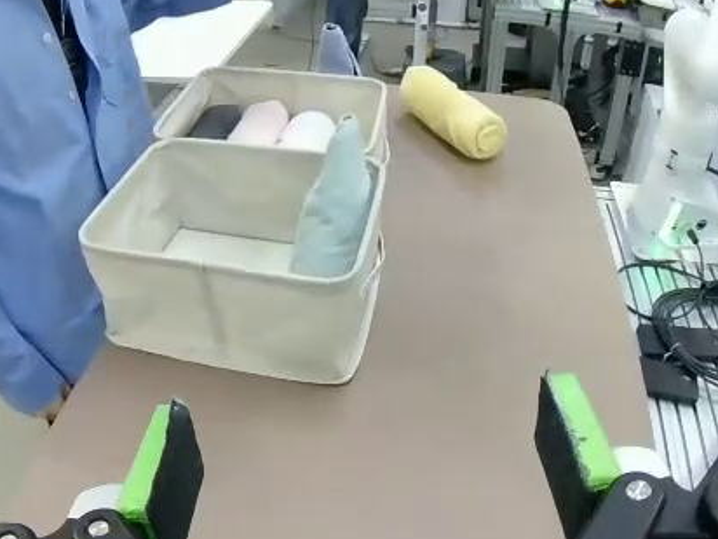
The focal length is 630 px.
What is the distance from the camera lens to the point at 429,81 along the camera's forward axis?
103.7 cm

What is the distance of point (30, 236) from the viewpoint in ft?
2.03

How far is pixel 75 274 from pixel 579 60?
2794mm

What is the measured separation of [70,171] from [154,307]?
0.19m

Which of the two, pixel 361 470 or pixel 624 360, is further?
pixel 624 360

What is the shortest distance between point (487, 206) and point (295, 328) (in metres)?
0.40

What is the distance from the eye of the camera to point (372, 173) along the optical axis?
70.0 cm

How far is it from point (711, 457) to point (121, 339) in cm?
75.0

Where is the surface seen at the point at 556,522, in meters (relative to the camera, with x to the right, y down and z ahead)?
(0.179, 0.226, 0.518)

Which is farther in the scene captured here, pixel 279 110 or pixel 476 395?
pixel 279 110

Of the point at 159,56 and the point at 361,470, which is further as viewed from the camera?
the point at 159,56

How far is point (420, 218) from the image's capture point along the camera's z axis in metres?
0.85

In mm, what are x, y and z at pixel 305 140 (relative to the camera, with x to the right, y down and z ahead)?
(-71, -175, 843)

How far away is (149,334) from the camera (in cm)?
63.1

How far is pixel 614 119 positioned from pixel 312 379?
2333 mm

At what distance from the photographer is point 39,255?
0.64m

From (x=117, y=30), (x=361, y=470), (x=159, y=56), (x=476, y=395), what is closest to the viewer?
(x=361, y=470)

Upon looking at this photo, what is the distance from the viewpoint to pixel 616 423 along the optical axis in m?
0.60

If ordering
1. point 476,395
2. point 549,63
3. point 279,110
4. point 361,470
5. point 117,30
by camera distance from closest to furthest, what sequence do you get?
1. point 361,470
2. point 476,395
3. point 117,30
4. point 279,110
5. point 549,63

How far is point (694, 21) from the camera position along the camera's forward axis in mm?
848

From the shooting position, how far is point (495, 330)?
2.286 ft

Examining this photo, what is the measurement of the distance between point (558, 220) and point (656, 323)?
23.2cm

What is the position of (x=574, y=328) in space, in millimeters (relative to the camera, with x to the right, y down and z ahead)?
(250, 70, 703)
